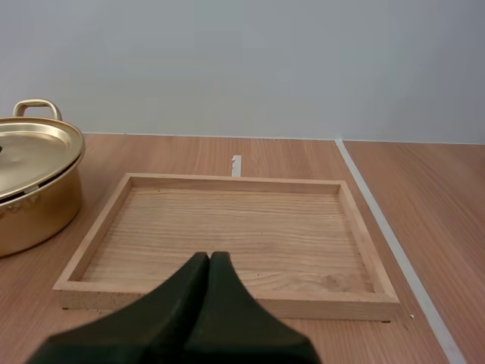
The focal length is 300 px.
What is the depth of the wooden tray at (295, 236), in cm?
26.6
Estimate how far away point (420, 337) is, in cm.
21.9
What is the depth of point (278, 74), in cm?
42.0
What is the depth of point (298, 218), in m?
0.313
